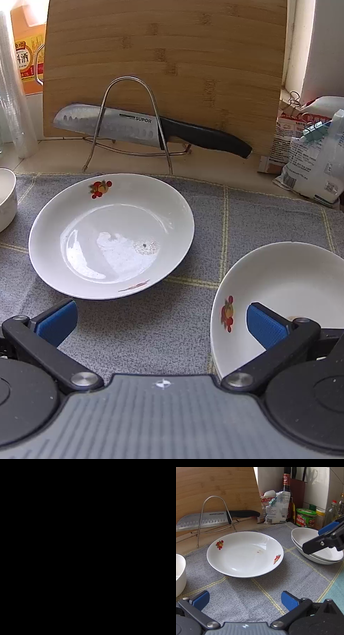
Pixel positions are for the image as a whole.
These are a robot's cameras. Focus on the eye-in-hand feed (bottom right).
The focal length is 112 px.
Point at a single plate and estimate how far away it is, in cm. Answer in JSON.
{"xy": [245, 554], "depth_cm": 28.7}
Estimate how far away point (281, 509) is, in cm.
42.5
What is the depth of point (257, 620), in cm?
16.5
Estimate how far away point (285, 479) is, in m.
0.369
